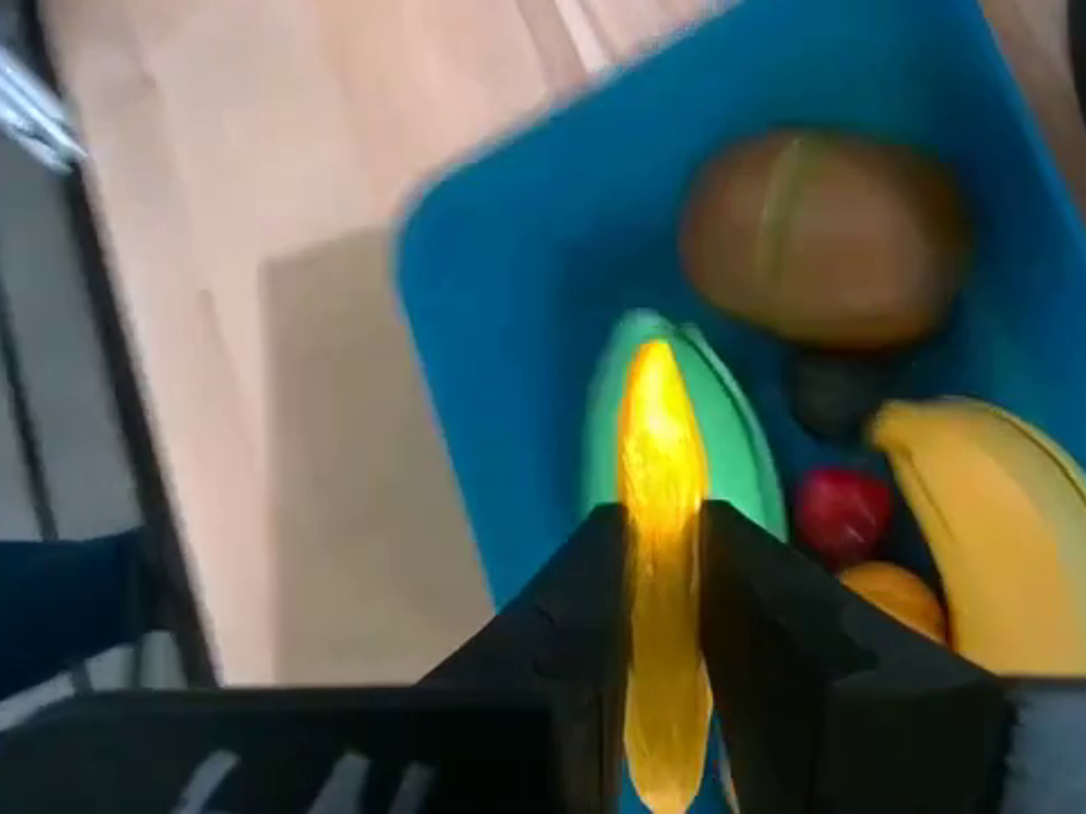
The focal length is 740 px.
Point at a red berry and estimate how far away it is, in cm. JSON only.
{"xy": [838, 512], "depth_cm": 16.9}
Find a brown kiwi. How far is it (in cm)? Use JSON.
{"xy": [824, 227], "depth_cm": 14.6}
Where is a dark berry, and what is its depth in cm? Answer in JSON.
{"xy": [835, 399], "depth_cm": 17.1}
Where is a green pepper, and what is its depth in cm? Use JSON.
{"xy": [734, 462], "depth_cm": 16.7}
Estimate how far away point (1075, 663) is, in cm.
14.0
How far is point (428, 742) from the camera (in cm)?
3.5
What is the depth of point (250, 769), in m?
0.04
